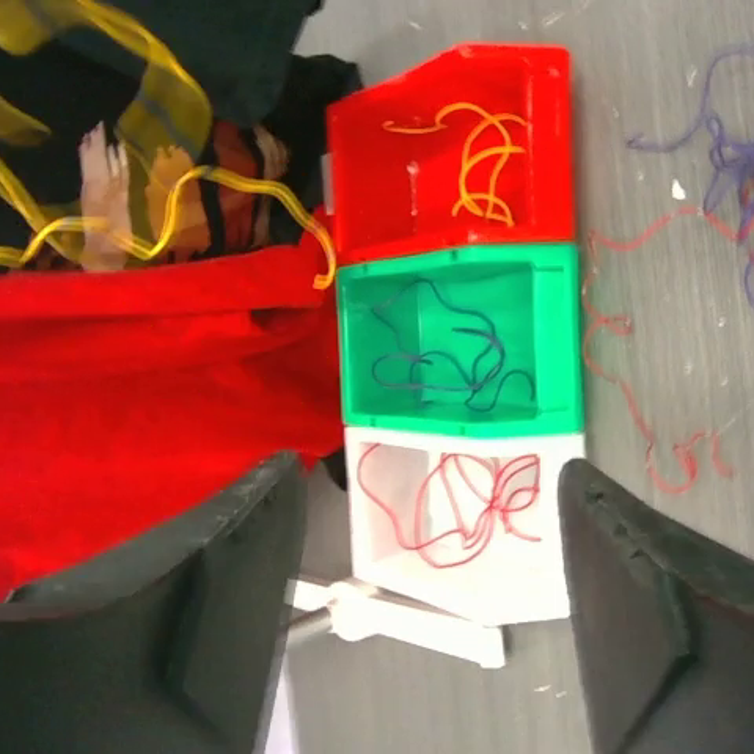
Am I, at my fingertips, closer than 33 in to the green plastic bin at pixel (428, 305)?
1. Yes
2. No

1. Yes

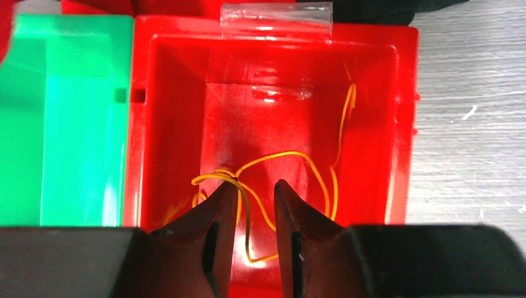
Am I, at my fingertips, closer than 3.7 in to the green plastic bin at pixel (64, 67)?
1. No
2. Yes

1. No

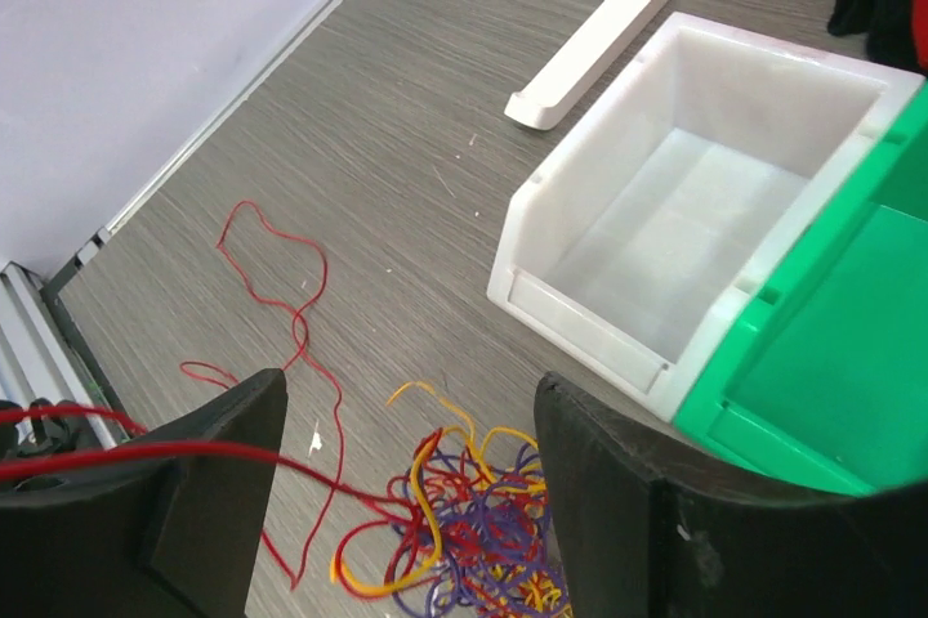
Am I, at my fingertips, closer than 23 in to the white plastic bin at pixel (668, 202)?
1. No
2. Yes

2. Yes

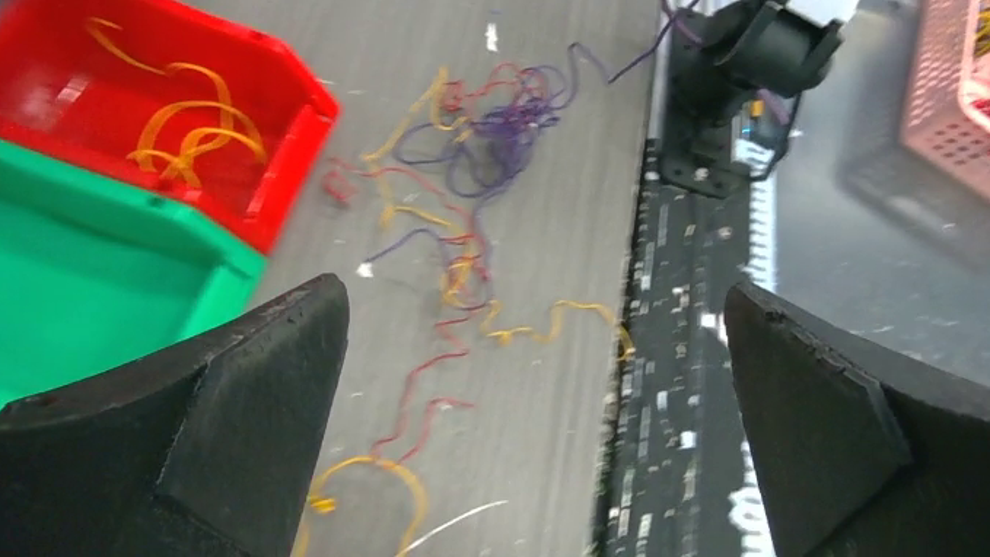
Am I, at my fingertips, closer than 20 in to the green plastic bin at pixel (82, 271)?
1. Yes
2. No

1. Yes

